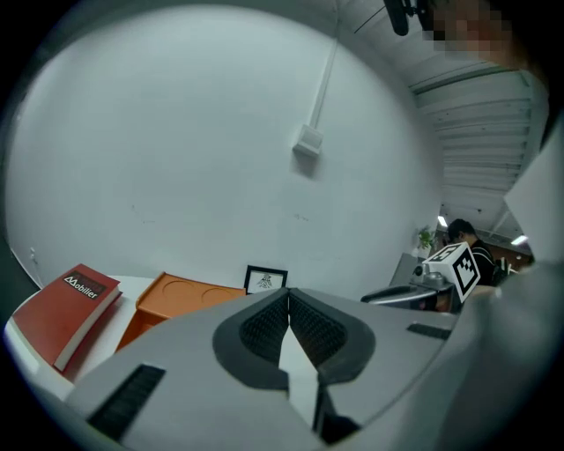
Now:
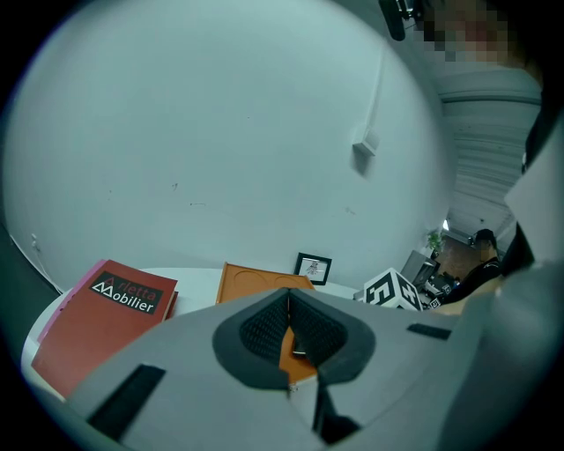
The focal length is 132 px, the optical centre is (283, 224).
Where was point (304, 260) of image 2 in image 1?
[253, 272]
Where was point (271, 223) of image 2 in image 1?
[212, 235]
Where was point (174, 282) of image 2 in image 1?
[117, 282]
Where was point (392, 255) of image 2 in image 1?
[374, 262]
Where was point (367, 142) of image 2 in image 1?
[306, 142]
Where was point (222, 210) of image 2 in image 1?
[167, 226]
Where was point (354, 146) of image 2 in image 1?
[294, 149]
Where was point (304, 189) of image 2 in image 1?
[240, 200]
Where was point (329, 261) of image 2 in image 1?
[284, 273]
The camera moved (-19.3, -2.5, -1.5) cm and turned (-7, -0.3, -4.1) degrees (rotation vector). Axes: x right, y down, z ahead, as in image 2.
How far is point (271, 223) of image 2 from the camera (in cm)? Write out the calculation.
Same point in image 1: (212, 235)
Lens distortion: too large to triangulate
Depth by eye ≈ 41.7 cm
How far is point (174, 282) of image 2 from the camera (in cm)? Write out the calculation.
Same point in image 1: (117, 282)
Lens distortion: too large to triangulate
Depth by eye ≈ 20.4 cm
